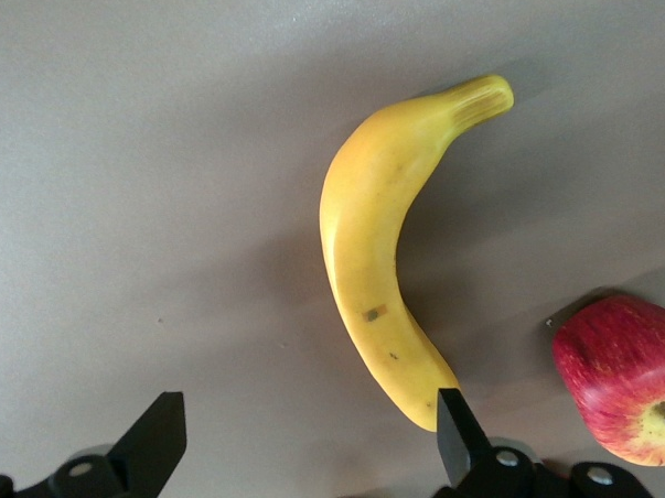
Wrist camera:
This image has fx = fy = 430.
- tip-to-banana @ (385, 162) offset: Right: 2.7 cm, up: 9.1 cm, forward: 0.6 cm
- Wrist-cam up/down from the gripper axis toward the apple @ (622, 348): Up
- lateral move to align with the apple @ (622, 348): Right: 13.5 cm
